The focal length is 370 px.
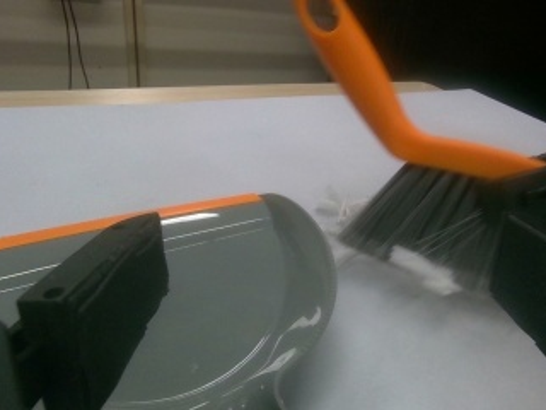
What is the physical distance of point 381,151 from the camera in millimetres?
381

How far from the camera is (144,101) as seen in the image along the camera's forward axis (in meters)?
0.434

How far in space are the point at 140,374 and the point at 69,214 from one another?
0.125m

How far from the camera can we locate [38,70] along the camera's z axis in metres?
1.195

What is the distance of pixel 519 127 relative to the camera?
526 mm

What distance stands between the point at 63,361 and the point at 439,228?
0.186 m

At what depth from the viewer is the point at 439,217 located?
0.198 meters

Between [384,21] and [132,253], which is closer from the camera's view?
[132,253]

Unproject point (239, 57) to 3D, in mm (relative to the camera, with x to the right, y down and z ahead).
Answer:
(-136, -612, 1542)

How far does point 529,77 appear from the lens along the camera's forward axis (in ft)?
3.209

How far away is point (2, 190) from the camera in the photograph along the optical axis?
247 mm

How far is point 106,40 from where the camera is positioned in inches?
50.19

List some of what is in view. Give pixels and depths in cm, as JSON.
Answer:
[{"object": "pan", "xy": [229, 282], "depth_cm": 20.7}]

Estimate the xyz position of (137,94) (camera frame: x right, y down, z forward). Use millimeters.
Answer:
(-160, -130, 446)

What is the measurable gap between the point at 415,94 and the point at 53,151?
502mm

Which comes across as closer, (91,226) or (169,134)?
(91,226)

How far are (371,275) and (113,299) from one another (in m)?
0.184

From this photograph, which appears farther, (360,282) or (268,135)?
(268,135)
